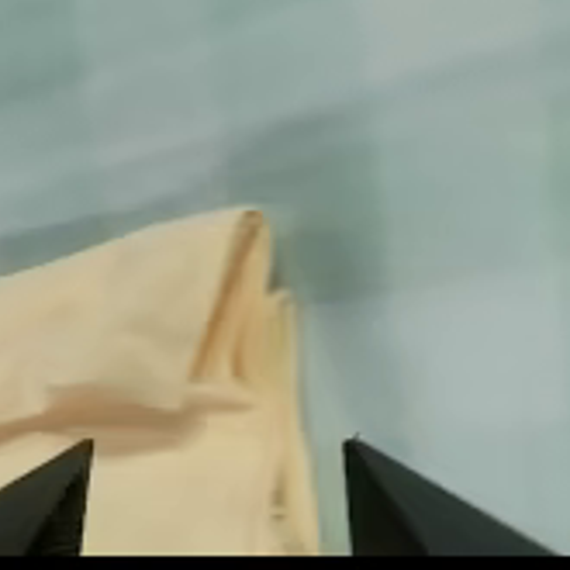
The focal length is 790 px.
How far would I have to move to get from the spot at (395,160) to the spot at (253,378) in a straight line (centimeters)? A rough figure will do.
7 centimetres.
the spot at (150,119) further than 10 centimetres from cam
Yes.
How far away does the spot at (316,60) sit from the point where this was shot (centimeters)? A rough figure will do.
21 centimetres.
Any idea how far the spot at (430,447) is from the spot at (316,60) (centimeters)? A rough figure will do.
11 centimetres.
What's the depth to the spot at (395,160) (centimeters)? A rough figure will do.
21 centimetres.
At what distance from the camera does the spot at (184,278) appear (centimeters)? A rough figure will do.
22 centimetres.
Depth of the spot at (374,81) from the viewer (centimeters)? A rough figure will do.
20 centimetres.
